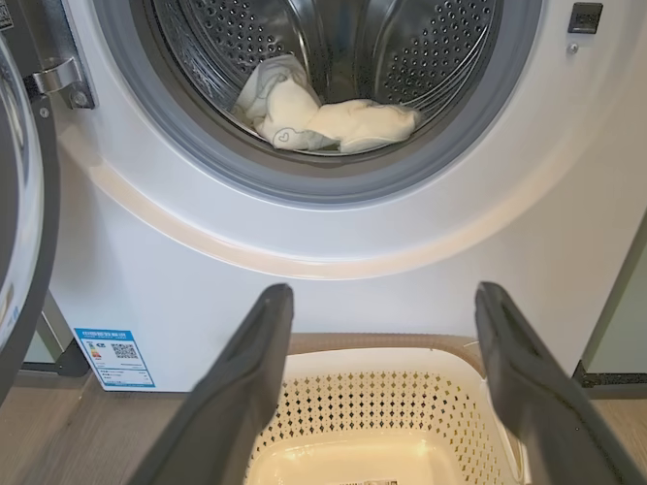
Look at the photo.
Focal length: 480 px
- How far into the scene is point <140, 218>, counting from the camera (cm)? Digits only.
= 46.3
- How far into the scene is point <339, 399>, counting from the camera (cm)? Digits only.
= 57.0
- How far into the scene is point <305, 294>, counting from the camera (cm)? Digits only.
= 50.6
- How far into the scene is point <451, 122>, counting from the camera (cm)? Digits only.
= 38.7
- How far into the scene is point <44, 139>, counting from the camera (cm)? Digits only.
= 36.7
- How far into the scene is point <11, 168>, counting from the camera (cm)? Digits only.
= 27.2
